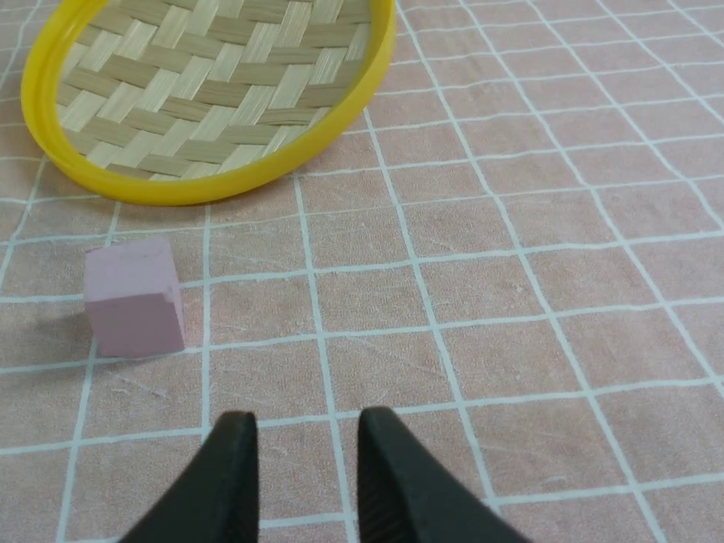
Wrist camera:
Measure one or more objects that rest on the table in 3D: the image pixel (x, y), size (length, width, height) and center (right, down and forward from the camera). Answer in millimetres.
pink cube: [133, 302]; [36, 34, 34]; [-92, 13, 273] mm

